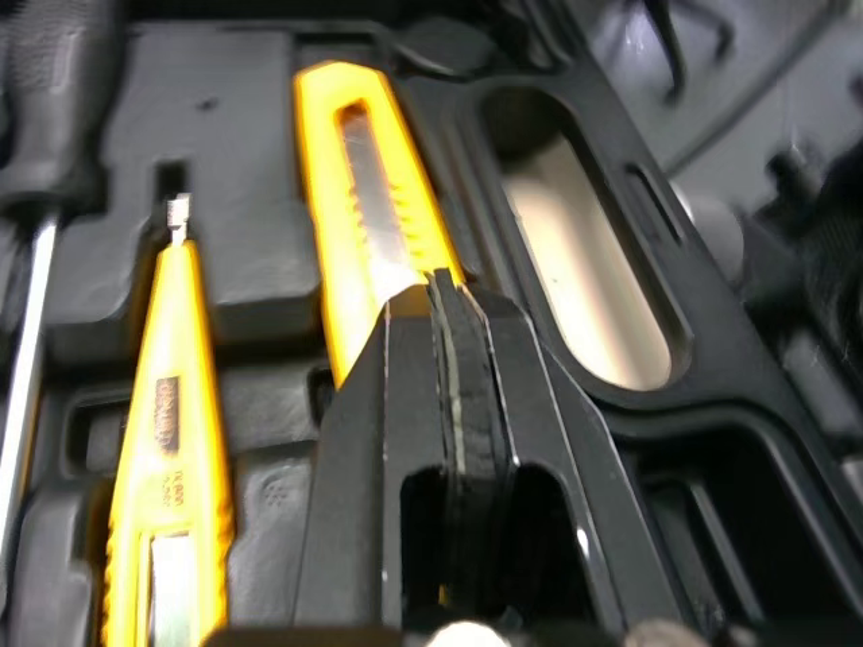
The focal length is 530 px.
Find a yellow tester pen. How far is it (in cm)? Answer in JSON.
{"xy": [382, 236], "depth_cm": 10.5}
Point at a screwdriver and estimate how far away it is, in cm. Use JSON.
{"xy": [64, 54], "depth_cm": 13.8}
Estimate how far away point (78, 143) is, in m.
0.126
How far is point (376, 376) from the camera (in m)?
0.067
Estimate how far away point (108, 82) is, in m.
0.139
